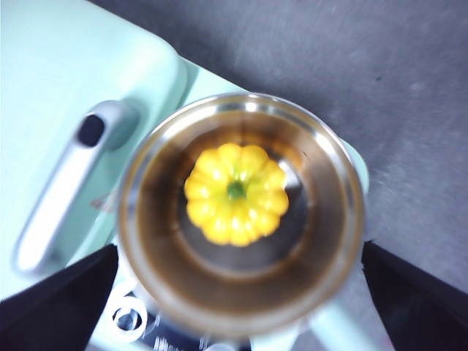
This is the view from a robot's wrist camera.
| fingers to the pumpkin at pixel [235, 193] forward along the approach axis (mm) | 109 |
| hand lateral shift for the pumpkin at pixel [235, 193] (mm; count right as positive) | -4 |
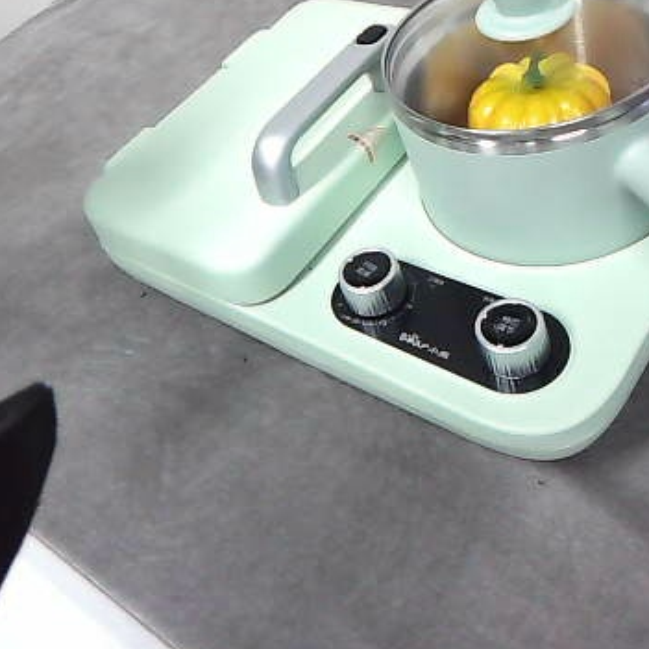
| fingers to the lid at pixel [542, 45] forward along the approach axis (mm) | 346 |
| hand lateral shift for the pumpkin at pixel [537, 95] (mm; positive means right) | 94 |
